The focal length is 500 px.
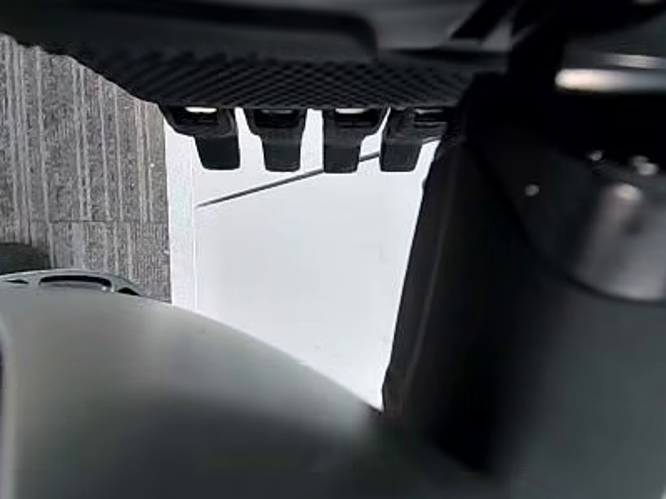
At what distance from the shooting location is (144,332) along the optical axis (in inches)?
3.27

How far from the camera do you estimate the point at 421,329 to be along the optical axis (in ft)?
0.20

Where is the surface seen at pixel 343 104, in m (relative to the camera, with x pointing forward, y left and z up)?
(0.088, -0.002, 0.025)

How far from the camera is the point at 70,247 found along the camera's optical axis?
58.5cm

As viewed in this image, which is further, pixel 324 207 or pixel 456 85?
pixel 324 207

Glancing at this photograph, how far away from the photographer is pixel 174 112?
11.9cm

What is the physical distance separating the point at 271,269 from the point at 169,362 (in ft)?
1.09

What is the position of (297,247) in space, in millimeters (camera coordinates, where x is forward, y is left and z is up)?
(373, 26, 1)

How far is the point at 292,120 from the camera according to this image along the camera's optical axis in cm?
13.6

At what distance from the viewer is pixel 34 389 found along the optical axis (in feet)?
0.24

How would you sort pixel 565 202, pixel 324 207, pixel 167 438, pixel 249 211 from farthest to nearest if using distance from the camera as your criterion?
pixel 249 211 > pixel 324 207 > pixel 167 438 > pixel 565 202

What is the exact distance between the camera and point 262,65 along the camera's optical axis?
0.237 ft

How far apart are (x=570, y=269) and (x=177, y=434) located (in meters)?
0.05

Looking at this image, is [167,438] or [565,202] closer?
[565,202]

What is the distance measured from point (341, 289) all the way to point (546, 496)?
0.28 meters

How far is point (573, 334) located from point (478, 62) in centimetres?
3.5

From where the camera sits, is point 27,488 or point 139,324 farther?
point 139,324

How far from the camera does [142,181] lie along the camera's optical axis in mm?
636

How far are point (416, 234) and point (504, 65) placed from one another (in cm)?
2.3

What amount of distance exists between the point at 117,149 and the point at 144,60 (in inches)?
23.88

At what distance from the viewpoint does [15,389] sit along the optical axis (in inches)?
2.85

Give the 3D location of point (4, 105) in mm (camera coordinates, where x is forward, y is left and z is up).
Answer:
(552, 368, 160)

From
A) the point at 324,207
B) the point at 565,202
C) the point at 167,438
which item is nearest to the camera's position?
the point at 565,202
